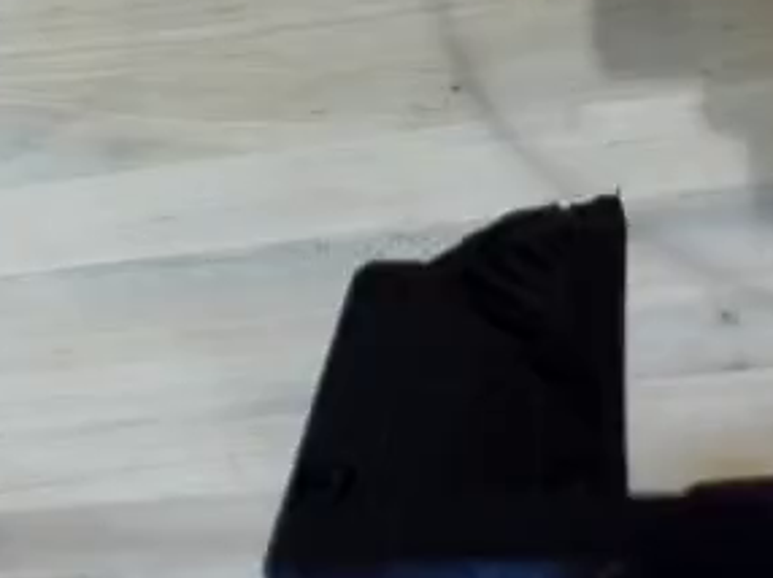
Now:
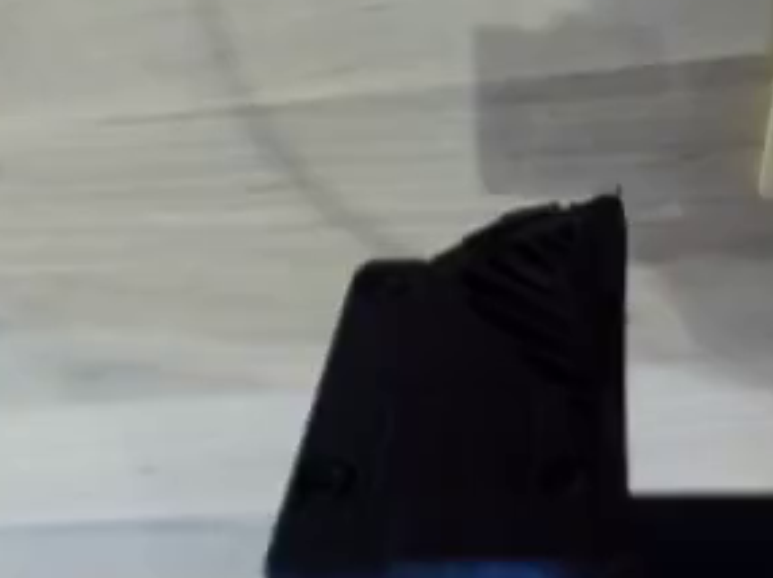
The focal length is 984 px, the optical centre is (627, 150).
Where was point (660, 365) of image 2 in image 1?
[480, 119]
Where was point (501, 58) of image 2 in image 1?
out of view
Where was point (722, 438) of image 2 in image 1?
[526, 170]
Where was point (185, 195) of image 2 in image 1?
[176, 17]
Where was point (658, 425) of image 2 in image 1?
[483, 163]
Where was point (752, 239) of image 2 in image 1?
[526, 24]
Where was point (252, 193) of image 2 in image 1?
[216, 13]
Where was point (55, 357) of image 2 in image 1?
[100, 137]
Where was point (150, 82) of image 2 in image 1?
out of view
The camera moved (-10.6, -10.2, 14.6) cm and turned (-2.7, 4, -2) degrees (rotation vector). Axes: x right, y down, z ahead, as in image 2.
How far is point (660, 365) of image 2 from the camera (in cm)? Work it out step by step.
Same point in image 1: (480, 119)
Lens distortion: small
With the camera's turn undone = (480, 119) rotated by (2.7, -4, 2) degrees = (410, 65)
Parallax in y = 65 − 365 = -300 px
Pixels from centre = 65 − 150 = -85 px
Depth = (focal length × move down − pixels from centre × move ahead) / parallax = (984 × (-10.2) − (-85) × 14.6) / (-300) = (-10036.8 − (-1241)) / (-300) = -8795.8 / (-300) = 29.3 cm
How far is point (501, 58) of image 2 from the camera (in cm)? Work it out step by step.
Same point in image 1: out of view, so can't triangulate
Depth by eye ≈ 26.1 cm
